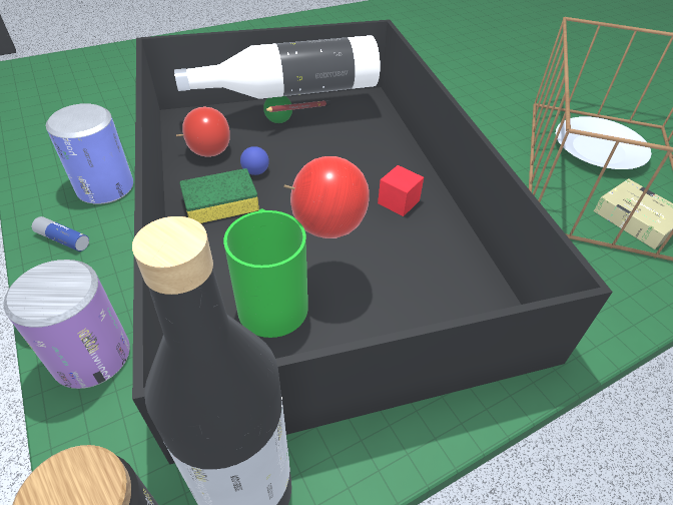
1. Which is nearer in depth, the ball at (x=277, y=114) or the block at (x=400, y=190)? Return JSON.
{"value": "block"}
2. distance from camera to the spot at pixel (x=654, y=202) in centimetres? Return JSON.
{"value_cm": 66.3}
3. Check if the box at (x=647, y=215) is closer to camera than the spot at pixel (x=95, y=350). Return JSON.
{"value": false}
